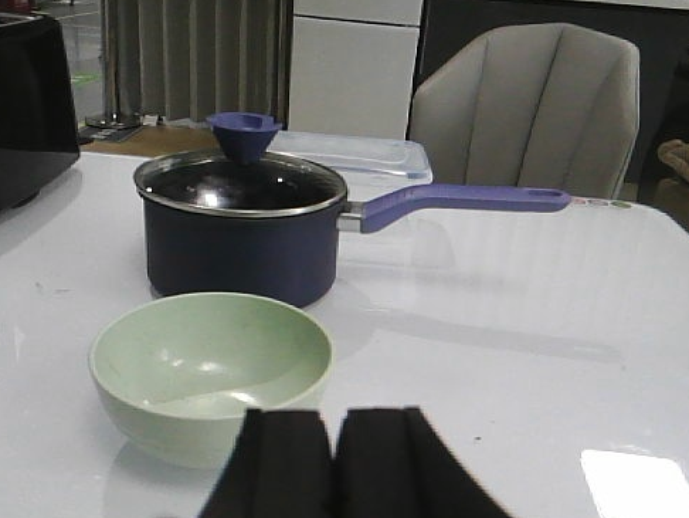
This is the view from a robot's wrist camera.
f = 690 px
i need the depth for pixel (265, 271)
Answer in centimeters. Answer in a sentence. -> From the lens, pixel (265, 271) is about 53 cm away.
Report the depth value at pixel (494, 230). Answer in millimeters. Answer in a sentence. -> Pixel (494, 230) has a depth from the camera of 761 mm.
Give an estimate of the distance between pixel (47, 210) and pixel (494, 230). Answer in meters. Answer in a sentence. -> Measured in 3D, the distance from pixel (47, 210) to pixel (494, 230) is 0.50 m.
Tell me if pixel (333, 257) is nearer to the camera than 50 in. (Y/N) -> Y
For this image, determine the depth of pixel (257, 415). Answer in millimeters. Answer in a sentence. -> Relative to the camera, pixel (257, 415) sits at a depth of 106 mm.
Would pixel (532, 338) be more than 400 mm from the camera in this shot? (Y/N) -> Y
